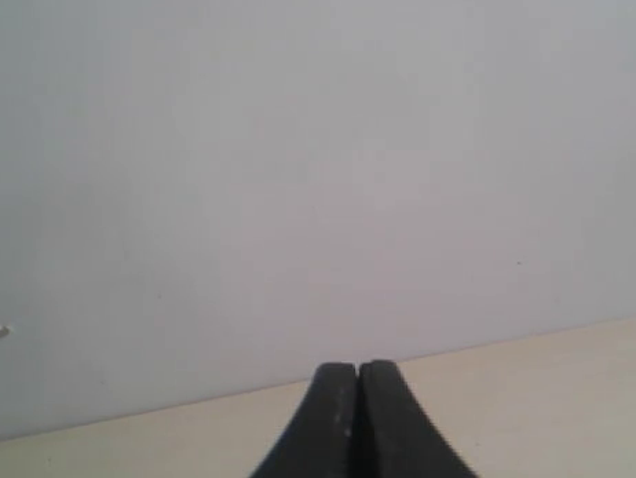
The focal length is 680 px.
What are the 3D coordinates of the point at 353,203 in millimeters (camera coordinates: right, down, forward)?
(33, -34, 640)

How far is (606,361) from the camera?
59.5 centimetres

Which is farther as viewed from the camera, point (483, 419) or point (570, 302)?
point (570, 302)

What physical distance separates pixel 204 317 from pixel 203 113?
0.206 meters

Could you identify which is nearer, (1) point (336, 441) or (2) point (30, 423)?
(1) point (336, 441)

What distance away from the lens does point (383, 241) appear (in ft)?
2.137

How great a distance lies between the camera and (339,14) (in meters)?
0.583

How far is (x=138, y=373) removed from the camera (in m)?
0.719

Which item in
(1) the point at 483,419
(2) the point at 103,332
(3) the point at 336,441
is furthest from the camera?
(2) the point at 103,332

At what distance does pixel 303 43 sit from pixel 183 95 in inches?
4.67

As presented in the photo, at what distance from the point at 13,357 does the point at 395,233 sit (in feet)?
1.355

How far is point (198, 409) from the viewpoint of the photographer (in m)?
0.709

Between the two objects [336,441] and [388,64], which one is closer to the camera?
[336,441]

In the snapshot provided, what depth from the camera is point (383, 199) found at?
2.089 feet

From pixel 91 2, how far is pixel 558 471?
0.530m

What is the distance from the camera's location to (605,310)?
661mm

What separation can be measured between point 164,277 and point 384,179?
0.238m

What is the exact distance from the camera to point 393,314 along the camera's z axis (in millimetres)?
677

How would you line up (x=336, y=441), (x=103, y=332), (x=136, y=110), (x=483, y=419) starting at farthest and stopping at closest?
1. (x=103, y=332)
2. (x=136, y=110)
3. (x=483, y=419)
4. (x=336, y=441)

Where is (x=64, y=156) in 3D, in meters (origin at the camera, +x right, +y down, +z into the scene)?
(-0.235, -0.077, 0.645)

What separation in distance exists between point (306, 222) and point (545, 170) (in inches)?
9.00

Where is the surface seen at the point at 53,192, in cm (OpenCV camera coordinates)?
(-25.0, -4.5, 65.7)

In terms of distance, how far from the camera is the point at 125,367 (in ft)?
2.352
